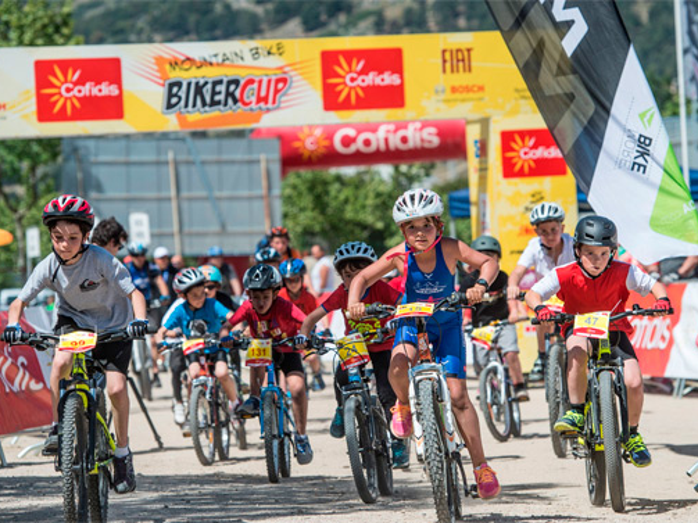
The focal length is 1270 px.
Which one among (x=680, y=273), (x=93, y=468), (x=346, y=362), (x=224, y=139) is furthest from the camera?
(x=224, y=139)

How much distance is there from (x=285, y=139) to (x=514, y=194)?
289 inches

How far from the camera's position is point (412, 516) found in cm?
772

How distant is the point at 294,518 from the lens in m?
7.73

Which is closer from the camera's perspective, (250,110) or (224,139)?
(250,110)

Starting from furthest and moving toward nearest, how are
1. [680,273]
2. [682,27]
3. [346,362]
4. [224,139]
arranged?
1. [224,139]
2. [682,27]
3. [680,273]
4. [346,362]

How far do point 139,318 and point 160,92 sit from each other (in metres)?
10.9

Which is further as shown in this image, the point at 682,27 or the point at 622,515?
the point at 682,27

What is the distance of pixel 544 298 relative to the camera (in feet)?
27.3

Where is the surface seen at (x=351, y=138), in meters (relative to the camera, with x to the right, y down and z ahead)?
(0.05, -2.30, 23.77)

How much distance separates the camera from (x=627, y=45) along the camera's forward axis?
29.5 ft

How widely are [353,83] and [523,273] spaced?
8.08m

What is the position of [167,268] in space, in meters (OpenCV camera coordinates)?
(-2.61, 0.10, 18.23)

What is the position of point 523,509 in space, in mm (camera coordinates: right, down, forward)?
(1081, 1537, 7910)

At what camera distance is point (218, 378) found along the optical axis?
36.6 feet

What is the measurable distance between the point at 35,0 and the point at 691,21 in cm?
2793

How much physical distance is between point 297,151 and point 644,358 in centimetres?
1032

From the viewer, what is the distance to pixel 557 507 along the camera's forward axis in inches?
314

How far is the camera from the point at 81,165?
42578 millimetres

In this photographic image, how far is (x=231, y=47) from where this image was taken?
18.4 metres

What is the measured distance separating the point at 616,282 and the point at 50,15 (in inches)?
1611

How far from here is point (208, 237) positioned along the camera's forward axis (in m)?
43.5
